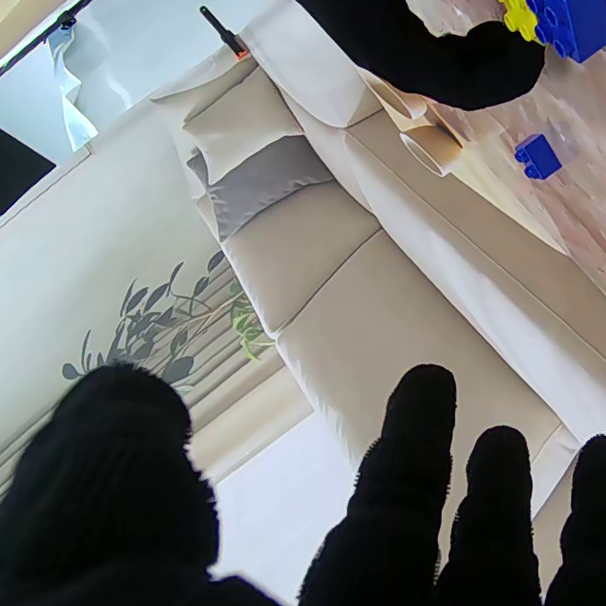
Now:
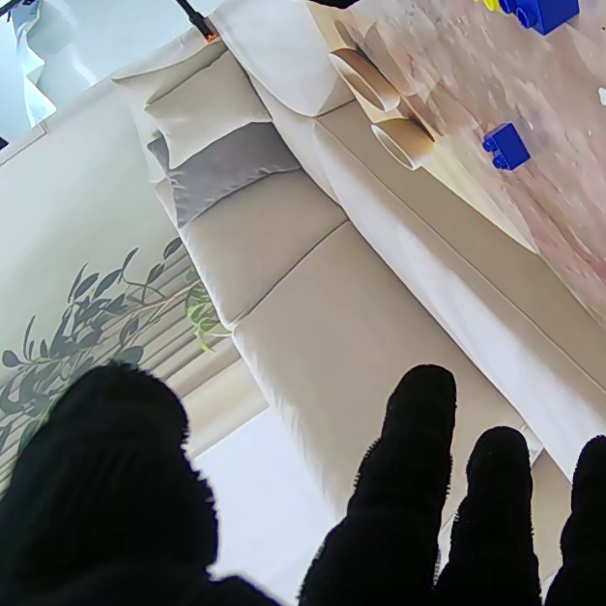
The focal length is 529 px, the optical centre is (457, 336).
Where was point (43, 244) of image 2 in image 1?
[94, 260]
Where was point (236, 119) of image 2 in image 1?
[270, 133]
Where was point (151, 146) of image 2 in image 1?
[190, 163]
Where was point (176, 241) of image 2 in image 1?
[219, 254]
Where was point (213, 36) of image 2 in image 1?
[243, 53]
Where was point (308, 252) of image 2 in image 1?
[344, 261]
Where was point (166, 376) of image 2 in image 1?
[214, 384]
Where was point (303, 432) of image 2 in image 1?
[346, 435]
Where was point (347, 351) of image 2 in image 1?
[385, 356]
